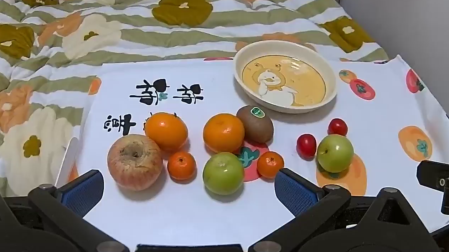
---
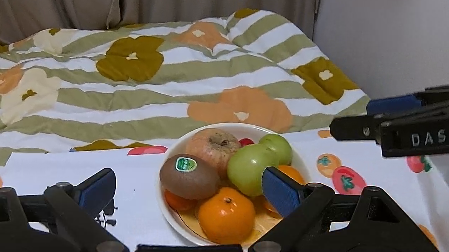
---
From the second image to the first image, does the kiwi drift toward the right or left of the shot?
Right
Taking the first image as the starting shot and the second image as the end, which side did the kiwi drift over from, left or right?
Right
